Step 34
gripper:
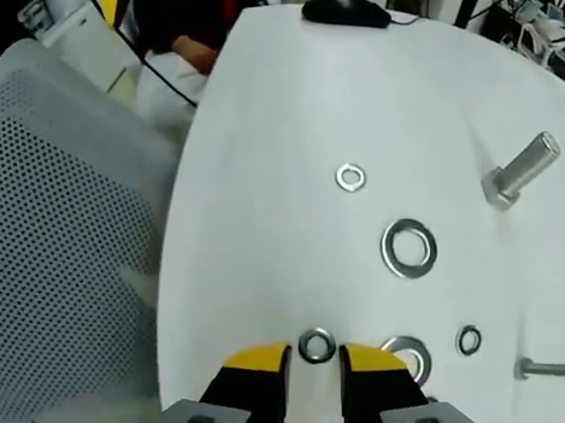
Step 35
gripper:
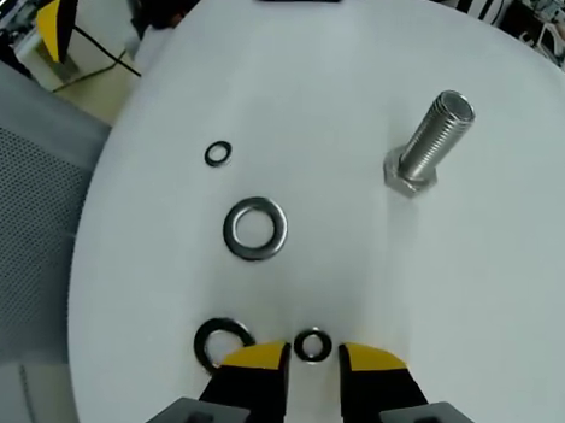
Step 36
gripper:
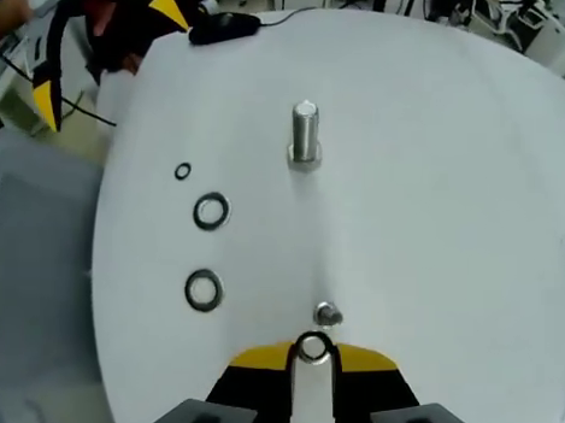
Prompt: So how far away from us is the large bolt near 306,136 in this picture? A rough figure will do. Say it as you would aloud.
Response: nineteen centimetres

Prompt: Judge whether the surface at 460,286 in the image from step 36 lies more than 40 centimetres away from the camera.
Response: no

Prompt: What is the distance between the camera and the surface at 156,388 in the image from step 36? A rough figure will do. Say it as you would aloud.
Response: seventeen centimetres

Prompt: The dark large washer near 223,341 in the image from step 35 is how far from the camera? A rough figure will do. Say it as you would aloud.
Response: twelve centimetres

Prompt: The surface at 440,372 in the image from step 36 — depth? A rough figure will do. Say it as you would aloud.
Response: fifteen centimetres

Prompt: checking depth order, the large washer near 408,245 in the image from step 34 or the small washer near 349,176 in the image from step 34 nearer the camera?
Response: the large washer

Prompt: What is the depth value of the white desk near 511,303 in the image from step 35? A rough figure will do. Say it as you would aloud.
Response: eleven centimetres

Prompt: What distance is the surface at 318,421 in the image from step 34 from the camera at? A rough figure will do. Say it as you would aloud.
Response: ten centimetres

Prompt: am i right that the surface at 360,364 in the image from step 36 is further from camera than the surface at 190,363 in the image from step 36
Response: no

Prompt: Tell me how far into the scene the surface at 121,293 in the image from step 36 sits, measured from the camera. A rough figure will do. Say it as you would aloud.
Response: twenty centimetres

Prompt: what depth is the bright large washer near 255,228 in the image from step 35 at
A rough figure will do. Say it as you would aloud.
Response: fourteen centimetres

